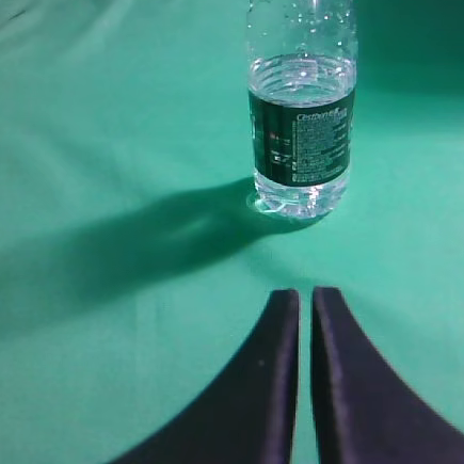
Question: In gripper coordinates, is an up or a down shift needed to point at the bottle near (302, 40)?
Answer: up

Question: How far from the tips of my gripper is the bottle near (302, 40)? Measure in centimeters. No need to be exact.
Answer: 18

